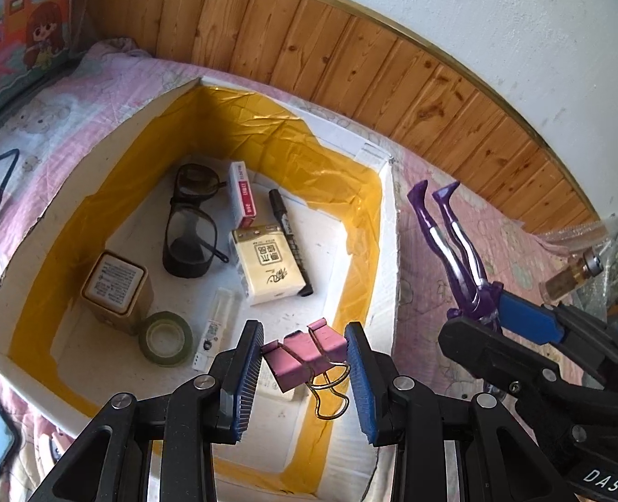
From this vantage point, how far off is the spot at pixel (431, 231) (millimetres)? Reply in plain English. Depth: 114 millimetres.
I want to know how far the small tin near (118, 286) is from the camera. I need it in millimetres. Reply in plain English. The depth is 174 millimetres.
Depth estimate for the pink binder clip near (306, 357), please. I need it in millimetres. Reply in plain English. It's roughly 112 millimetres from the lens.
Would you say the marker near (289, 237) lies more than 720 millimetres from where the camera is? no
